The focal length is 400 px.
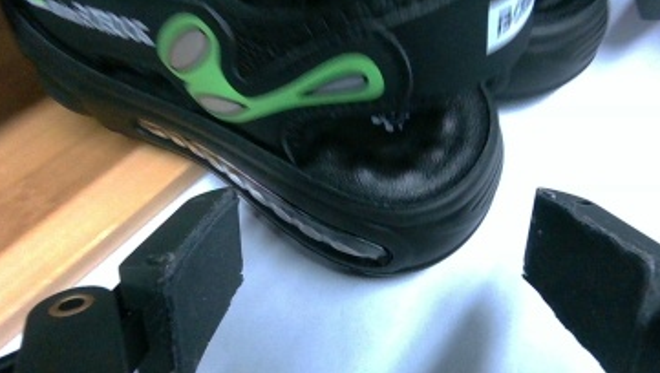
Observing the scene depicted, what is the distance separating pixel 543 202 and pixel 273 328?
7.9 cm

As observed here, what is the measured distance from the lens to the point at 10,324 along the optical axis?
0.117 meters

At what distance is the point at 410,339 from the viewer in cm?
11.0

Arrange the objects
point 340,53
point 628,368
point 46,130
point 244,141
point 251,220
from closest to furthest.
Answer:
point 628,368
point 340,53
point 244,141
point 251,220
point 46,130

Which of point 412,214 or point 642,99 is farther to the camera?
point 642,99

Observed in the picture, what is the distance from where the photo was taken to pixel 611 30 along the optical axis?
0.539ft

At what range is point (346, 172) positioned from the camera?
0.104 m

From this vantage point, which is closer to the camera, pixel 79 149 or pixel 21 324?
pixel 21 324

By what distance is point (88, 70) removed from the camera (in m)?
0.118

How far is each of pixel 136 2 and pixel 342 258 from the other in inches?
3.34

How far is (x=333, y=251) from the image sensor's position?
0.375 feet

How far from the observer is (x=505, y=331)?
0.109 metres

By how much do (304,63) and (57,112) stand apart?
0.120m

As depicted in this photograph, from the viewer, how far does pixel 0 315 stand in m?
0.116

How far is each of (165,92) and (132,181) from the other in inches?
1.53

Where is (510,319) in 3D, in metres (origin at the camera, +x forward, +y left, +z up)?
(0.111, -0.052, -0.038)

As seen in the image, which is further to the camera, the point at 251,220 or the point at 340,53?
the point at 251,220

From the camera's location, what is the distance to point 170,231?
0.075m

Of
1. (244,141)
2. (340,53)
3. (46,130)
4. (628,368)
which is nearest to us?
(628,368)

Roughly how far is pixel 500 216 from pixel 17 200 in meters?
0.162

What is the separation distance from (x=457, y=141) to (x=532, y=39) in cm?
5.1

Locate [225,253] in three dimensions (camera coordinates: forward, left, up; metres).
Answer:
(0.085, 0.022, -0.014)

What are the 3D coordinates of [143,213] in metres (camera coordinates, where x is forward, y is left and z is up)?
(0.132, 0.061, -0.009)
